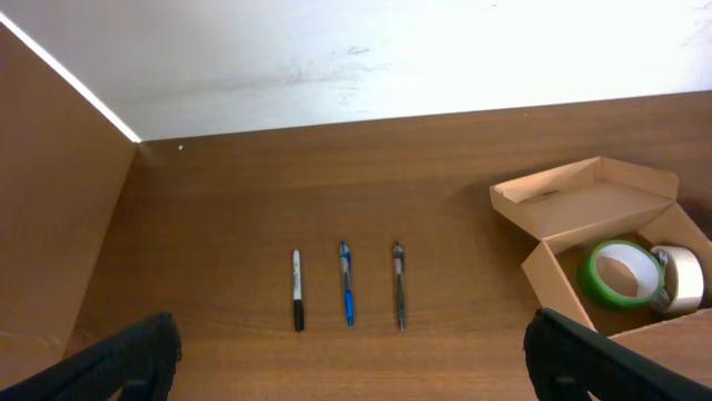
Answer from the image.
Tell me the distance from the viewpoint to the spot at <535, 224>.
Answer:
Around 50.7 centimeters
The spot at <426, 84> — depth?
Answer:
Around 67.0 centimeters
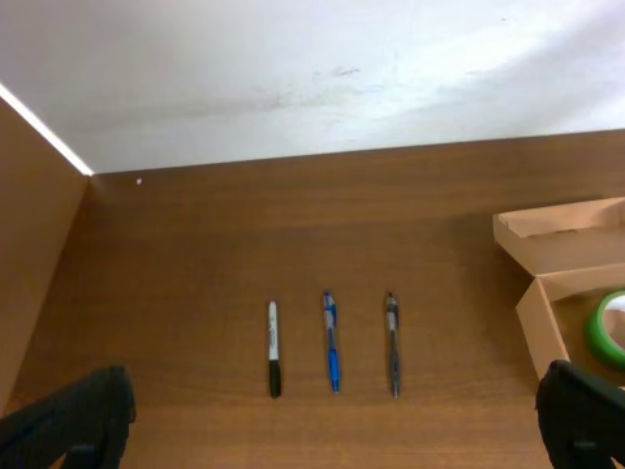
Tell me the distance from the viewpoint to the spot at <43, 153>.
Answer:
Around 74.1 centimeters
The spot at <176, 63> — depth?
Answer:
Around 61.3 centimeters
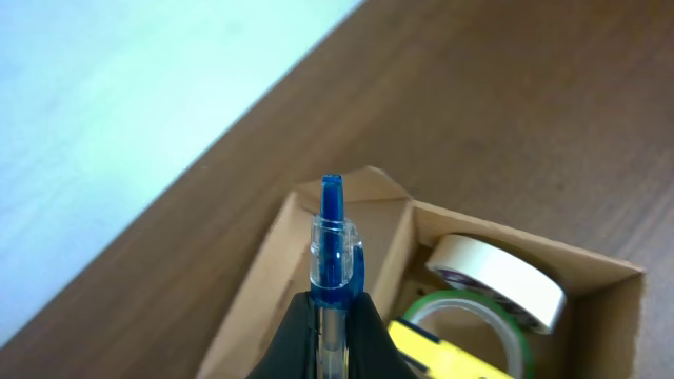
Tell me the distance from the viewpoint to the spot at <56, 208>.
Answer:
Around 35.6 centimeters
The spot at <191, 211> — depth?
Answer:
Around 41.7 centimeters
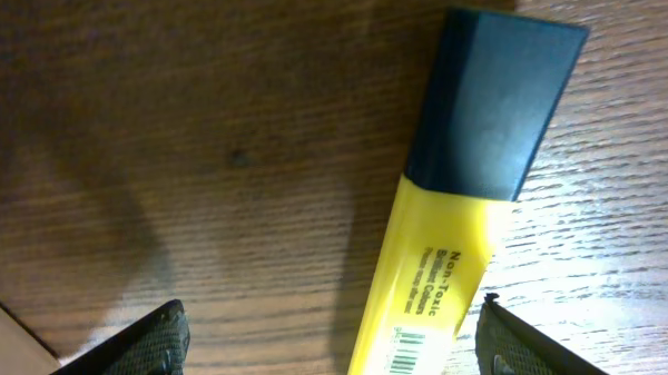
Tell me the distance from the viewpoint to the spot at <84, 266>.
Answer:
Around 10.5 centimeters
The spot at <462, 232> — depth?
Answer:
Around 7.7 centimeters
